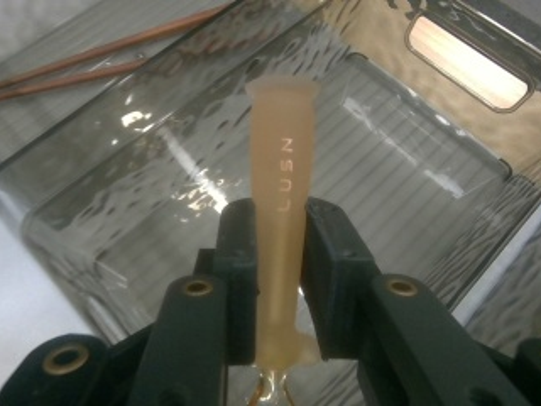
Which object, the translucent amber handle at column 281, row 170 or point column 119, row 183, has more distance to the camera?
point column 119, row 183
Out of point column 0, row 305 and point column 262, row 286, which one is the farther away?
point column 0, row 305
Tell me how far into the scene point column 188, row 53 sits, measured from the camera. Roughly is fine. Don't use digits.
two hundred three millimetres
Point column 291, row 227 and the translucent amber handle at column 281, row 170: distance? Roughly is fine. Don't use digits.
fourteen millimetres
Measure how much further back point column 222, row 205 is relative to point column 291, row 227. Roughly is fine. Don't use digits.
one hundred fifty-seven millimetres
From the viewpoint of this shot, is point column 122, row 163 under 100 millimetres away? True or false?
false
